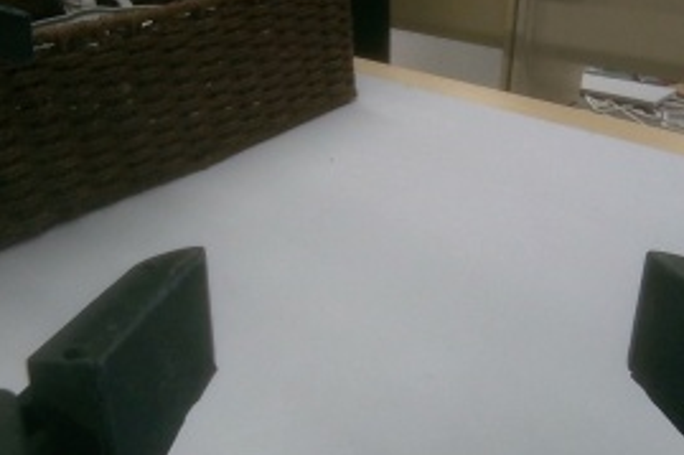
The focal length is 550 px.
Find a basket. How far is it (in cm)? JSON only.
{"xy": [164, 85], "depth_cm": 39.0}
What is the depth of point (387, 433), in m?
0.23
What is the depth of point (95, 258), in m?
0.34
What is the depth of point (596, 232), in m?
0.34
